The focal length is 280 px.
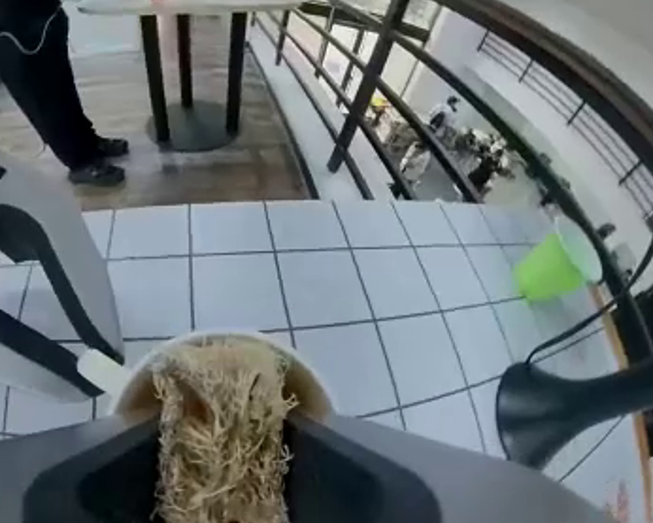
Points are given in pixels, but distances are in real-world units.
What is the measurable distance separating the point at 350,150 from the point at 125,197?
3.642 ft

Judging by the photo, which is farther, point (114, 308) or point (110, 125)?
point (110, 125)

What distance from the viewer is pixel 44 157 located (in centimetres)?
103.4

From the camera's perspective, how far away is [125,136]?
51.49 inches

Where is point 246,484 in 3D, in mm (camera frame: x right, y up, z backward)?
(-20, -67, -70)

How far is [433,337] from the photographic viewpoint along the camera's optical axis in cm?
24.3

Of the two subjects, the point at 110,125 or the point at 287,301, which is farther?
the point at 110,125

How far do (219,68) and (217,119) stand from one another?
881 millimetres

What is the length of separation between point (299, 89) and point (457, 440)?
2.146m

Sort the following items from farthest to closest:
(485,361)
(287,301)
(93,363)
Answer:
(485,361)
(287,301)
(93,363)

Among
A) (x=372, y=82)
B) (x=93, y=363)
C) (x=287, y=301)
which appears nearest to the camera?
(x=93, y=363)

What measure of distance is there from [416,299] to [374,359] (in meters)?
0.072

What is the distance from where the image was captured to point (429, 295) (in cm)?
26.6

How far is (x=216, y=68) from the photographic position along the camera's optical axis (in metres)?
1.995

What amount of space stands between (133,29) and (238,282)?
10.641 feet

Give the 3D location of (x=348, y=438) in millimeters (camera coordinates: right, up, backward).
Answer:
(8, -45, -69)

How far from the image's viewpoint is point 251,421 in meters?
0.075

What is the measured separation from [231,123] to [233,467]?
1.734 m

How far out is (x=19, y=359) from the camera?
0.065 m

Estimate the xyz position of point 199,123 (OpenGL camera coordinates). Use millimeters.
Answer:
(-716, 843, -1496)

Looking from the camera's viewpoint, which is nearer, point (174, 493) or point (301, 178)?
point (174, 493)

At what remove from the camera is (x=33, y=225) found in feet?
0.263

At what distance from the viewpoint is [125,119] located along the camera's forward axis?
1.386 meters
